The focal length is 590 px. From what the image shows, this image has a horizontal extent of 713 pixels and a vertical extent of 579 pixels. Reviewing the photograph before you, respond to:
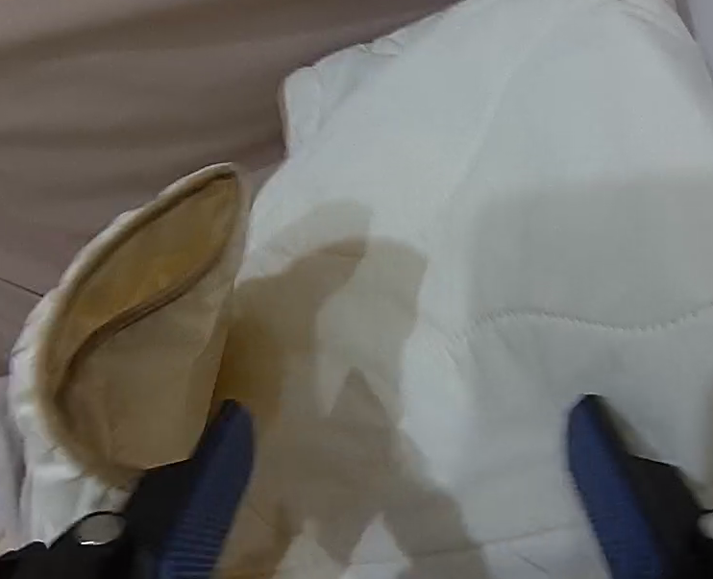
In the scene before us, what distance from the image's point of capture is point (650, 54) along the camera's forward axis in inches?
4.75

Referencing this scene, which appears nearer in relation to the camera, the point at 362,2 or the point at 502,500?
the point at 502,500

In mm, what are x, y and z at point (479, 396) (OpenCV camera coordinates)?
(29, 25, 137)

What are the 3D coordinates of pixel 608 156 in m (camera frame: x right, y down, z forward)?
(0.055, -0.029, 0.121)

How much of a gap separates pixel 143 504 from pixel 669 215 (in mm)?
109

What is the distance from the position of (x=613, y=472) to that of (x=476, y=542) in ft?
0.176

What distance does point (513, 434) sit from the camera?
0.422 ft

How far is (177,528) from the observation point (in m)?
0.082

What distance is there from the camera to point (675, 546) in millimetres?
70

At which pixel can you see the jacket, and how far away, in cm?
[550,242], 12.7 cm

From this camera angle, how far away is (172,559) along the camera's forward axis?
78mm

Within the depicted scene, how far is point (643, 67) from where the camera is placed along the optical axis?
120 millimetres

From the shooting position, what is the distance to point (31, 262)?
531mm

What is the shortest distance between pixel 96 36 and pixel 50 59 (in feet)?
0.140

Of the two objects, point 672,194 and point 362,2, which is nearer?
point 672,194

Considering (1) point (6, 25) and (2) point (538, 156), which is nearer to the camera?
(2) point (538, 156)

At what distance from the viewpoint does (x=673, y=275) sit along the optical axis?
0.102 meters

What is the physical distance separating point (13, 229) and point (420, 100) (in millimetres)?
463
